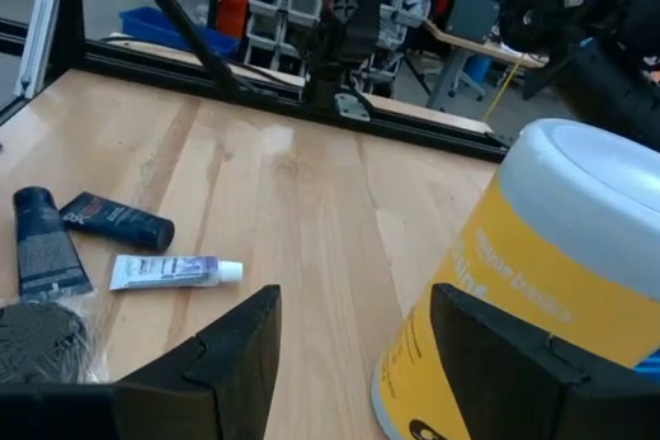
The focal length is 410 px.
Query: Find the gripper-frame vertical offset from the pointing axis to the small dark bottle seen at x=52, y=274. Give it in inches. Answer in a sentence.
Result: For the arm to point straight at the small dark bottle seen at x=52, y=274, its up/down shift in the end effector's frame is 3.2 inches down.
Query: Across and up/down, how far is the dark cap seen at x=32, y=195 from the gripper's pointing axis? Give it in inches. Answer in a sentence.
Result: In the gripper's own frame, pointing the fingers straight at the dark cap seen at x=32, y=195 calls for a shift of 9.5 inches left and 1.4 inches down.
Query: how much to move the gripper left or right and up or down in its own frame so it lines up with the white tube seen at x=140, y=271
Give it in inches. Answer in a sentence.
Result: In the gripper's own frame, pointing the fingers straight at the white tube seen at x=140, y=271 calls for a shift of 5.9 inches left and 3.5 inches down.
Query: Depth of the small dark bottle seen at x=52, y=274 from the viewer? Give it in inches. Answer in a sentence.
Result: The depth of the small dark bottle seen at x=52, y=274 is 11.8 inches.
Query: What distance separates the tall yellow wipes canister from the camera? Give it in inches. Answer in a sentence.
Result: The camera is separated from the tall yellow wipes canister by 6.3 inches.
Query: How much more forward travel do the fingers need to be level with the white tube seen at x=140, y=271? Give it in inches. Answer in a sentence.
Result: The white tube lies ahead of the gripper tips, along the gripper axis, by 7.6 inches.
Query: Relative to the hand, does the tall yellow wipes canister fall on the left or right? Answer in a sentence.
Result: Horizontally, the tall yellow wipes canister is offset from the gripper to the right.
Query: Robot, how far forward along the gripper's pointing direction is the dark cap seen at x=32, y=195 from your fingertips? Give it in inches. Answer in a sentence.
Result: Counting only the direction the gripper points, the dark cap seen at x=32, y=195 is ahead of the jaw tips by 8.8 inches.
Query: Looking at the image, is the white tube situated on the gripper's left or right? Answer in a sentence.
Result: To bring the tool in line with the white tube, nudge it left.
